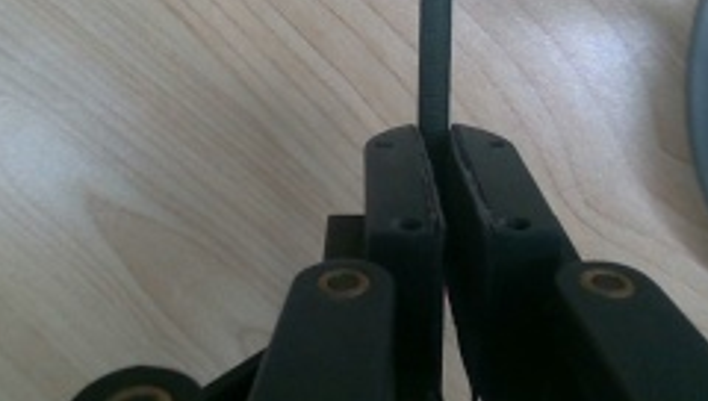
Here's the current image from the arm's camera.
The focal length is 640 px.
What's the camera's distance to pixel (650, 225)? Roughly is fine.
17cm
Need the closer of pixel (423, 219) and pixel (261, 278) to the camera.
Pixel (423, 219)
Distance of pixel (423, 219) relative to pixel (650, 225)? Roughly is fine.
12cm
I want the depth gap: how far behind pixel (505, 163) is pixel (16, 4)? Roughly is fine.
8cm
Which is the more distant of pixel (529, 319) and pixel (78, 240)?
Pixel (78, 240)
